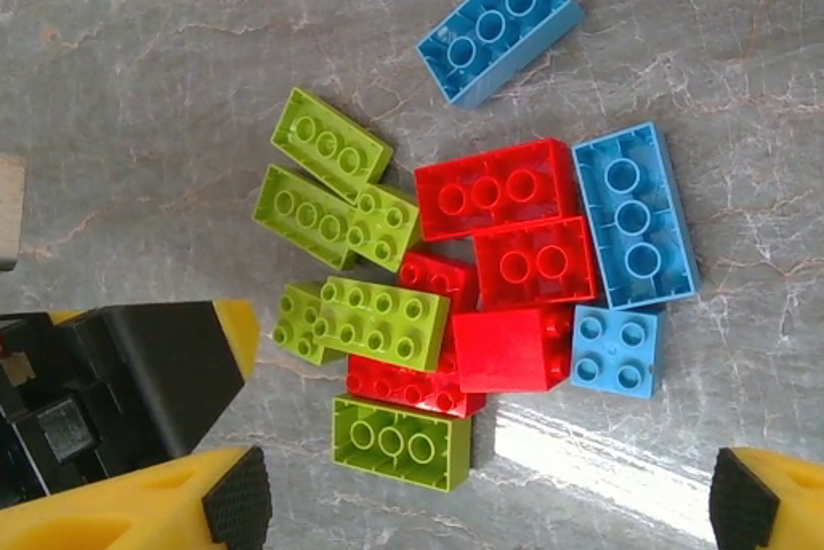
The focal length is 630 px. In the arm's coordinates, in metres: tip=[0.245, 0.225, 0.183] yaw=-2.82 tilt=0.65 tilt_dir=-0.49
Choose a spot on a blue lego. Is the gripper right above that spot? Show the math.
Blue lego: at (520, 12)
Where the gripper would land: (691, 330)
Error right in the picture ~ -0.064 m
Error up in the picture ~ 0.129 m
Picture right, in the arm's axes = (cos(yaw), sin(yaw)) = (cos(-2.82), sin(-2.82)) = (-0.949, -0.316)
Picture up, in the arm's axes = (-sin(yaw), cos(yaw)) = (0.316, -0.949)
Move = error right * picture right + error up * picture up = -0.064 * (-0.949, -0.316) + 0.129 * (0.316, -0.949) = (0.102, -0.102) m
Goal = tip + move = (0.245, 0.225) + (0.102, -0.102) = (0.347, 0.123) m
Distance to move = sqrt(0.102**2 + (-0.102)**2) = 0.144 m
Lined up (within 0.02 m)? 0.144 >= 0.02, so no
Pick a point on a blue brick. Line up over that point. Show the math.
Blue brick: at (627, 181)
Where the gripper would land: (691, 330)
Error right in the picture ~ -0.020 m
Error up in the picture ~ 0.057 m
Picture right, in the arm's axes = (cos(yaw), sin(yaw)) = (cos(-2.82), sin(-2.82)) = (-0.949, -0.316)
Picture up, in the arm's axes = (-sin(yaw), cos(yaw)) = (0.316, -0.949)
Move = error right * picture right + error up * picture up = -0.020 * (-0.949, -0.316) + 0.057 * (0.316, -0.949) = (0.037, -0.048) m
Goal = tip + move = (0.245, 0.225) + (0.037, -0.048) = (0.282, 0.177) m
Distance to move = sqrt(0.037**2 + (-0.048)**2) = 0.061 m
Lined up to begin with (within 0.02 m)? 0.061 >= 0.02, so no
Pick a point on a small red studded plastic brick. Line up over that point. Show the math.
Small red studded plastic brick: at (523, 181)
Where the gripper would land: (691, 330)
Error right in the picture ~ -0.063 m
Error up in the picture ~ 0.059 m
Picture right, in the arm's axes = (cos(yaw), sin(yaw)) = (cos(-2.82), sin(-2.82)) = (-0.949, -0.316)
Picture up, in the arm's axes = (-sin(yaw), cos(yaw)) = (0.316, -0.949)
Move = error right * picture right + error up * picture up = -0.063 * (-0.949, -0.316) + 0.059 * (0.316, -0.949) = (0.078, -0.036) m
Goal = tip + move = (0.245, 0.225) + (0.078, -0.036) = (0.323, 0.189) m
Distance to move = sqrt(0.078**2 + (-0.036)**2) = 0.086 m
Lined up to begin with (within 0.02 m)? 0.086 >= 0.02, so no
